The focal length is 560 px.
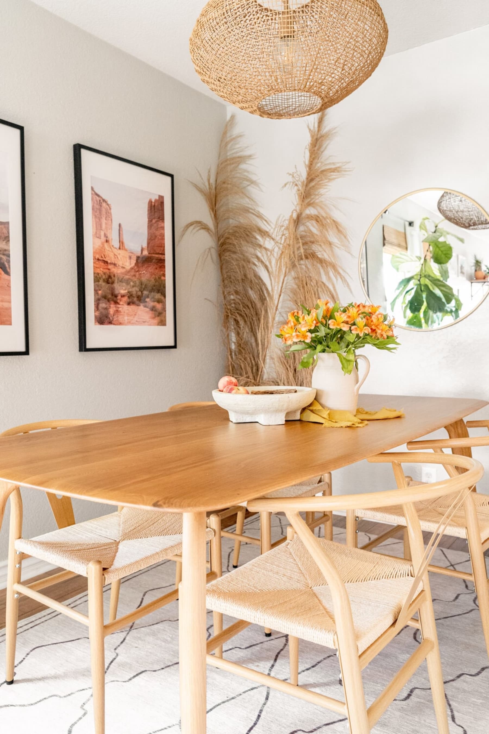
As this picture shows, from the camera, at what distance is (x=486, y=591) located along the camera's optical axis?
63.1 inches

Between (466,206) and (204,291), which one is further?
(204,291)

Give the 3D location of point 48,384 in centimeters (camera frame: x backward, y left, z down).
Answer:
(-263, 92, 8)

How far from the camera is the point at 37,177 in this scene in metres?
2.56

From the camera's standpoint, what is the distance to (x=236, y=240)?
3.61 meters

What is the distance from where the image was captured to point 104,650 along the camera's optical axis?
5.99ft

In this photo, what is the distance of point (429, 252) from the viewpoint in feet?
9.85

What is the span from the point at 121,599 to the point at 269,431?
108cm

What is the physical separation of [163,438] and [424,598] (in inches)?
30.4

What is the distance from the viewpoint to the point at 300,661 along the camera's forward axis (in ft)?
5.91

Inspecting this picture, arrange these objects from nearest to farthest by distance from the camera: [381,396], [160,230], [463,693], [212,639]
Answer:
[212,639]
[463,693]
[381,396]
[160,230]

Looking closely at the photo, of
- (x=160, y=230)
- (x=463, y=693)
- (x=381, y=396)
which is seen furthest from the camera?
(x=160, y=230)

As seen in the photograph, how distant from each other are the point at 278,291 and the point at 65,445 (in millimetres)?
2239

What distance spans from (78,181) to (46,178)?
17 centimetres

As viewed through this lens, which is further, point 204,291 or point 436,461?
point 204,291

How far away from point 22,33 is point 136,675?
264cm

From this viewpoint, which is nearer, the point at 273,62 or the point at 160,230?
the point at 273,62

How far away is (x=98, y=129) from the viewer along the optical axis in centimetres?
286

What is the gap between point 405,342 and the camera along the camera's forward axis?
3.13 m

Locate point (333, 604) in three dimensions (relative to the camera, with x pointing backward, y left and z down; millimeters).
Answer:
(-1053, -167, 445)

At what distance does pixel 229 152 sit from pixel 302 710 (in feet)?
10.7

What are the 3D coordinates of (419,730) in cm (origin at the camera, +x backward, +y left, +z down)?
(-145, -45, 94)

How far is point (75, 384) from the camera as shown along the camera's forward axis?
277 centimetres
